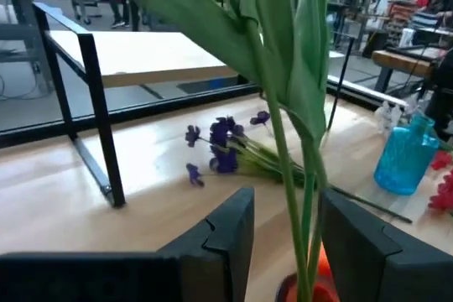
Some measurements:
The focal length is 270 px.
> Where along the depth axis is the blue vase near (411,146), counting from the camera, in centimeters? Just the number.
37.3
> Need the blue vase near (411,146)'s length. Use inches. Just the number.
4.5
